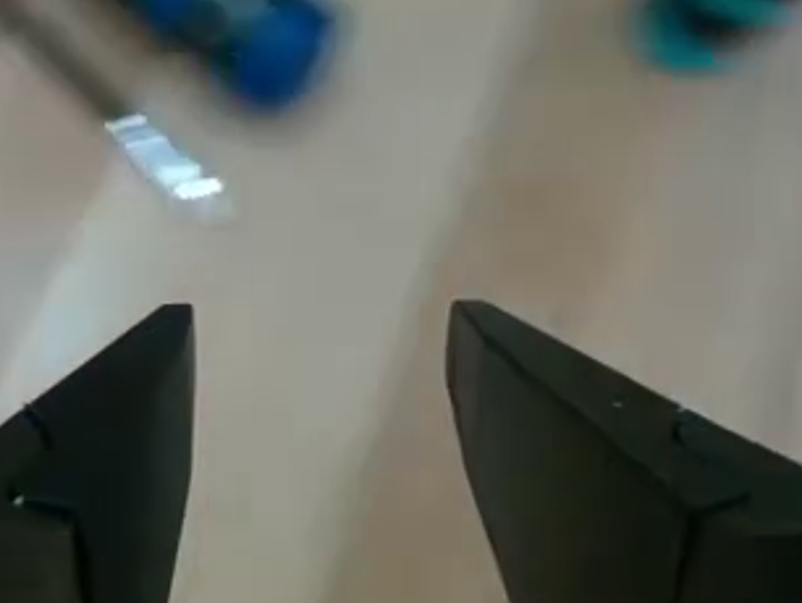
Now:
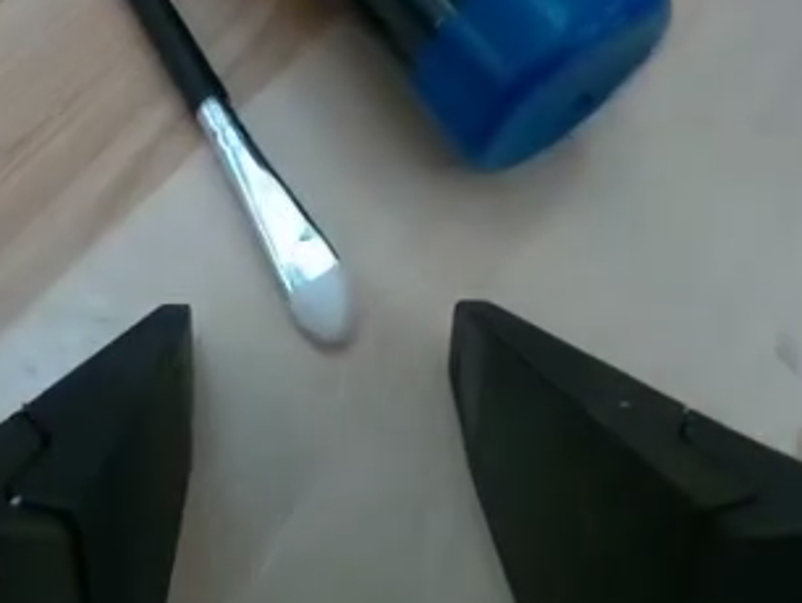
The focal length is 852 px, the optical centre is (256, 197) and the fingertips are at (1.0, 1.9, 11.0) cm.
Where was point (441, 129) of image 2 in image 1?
[252, 102]
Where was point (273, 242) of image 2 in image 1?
[180, 188]
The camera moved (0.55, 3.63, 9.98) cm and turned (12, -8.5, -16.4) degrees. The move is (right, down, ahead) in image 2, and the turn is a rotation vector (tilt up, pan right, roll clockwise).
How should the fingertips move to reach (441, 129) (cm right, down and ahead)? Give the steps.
In image 1: (252, 102)
Lens distortion: small
Corrected for the turn = (252, 102) rotated by (-12, 8.5, 16.4) degrees = (380, 300)
Shift in y = 300 - 129 = 171 px
Pixels from centre = 300 - 197 = 103 px
Depth = (focal length * move down - pixels from centre * move ahead) / shift = (852 * 3.63 - 103 * 9.98) / 171 = (3092.76 - 1027.94) / 171 = 2064.82 / 171 = 12.1 cm
Right of the camera = (x - centre x) * depth / focal length = (441 - 256) * 12.1 / 852 = 2.6 cm
Down from the camera = (y - centre y) * depth / focal length = (129 - 197) * 12.1 / 852 = -1.0 cm
Offset = (right, down, depth) - fingertips = (2.6, -1.0, 12.1) - (1.0, 1.9, 11.0) = (1.6, -2.9, 1.1) cm
Between the fingers? no
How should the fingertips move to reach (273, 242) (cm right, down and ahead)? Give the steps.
In image 1: (180, 188)
Lens distortion: small
Corrected for the turn = (180, 188) rotated by (-12, 8.5, 16.4) degrees = (285, 363)
Shift in y = 363 - 242 = 121 px
Pixels from centre = 363 - 197 = 166 px
Depth = (focal length * move down - pixels from centre * move ahead) / shift = (852 * 3.63 - 166 * 9.98) / 121 = (3092.76 - 1656.68) / 121 = 1436.08 / 121 = 11.9 cm
Right of the camera = (x - centre x) * depth / focal length = (273 - 256) * 11.9 / 852 = 0.2 cm
Down from the camera = (y - centre y) * depth / focal length = (242 - 197) * 11.9 / 852 = 0.6 cm
Offset = (right, down, depth) - fingertips = (0.2, 0.6, 11.9) - (1.0, 1.9, 11.0) = (-0.8, -1.3, 0.9) cm
Between the fingers? maybe
